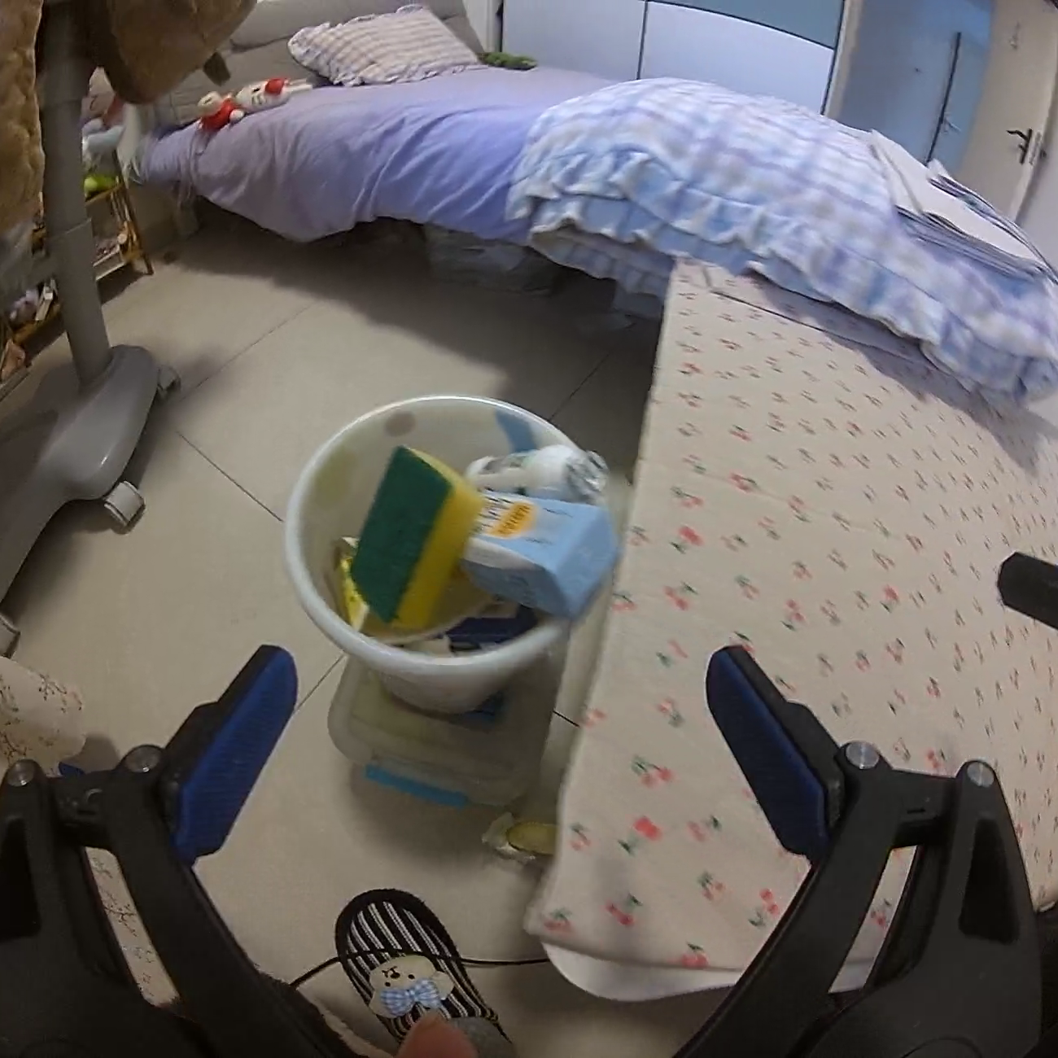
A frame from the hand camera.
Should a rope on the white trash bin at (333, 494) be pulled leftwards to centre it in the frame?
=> no
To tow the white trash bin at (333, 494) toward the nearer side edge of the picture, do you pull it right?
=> no
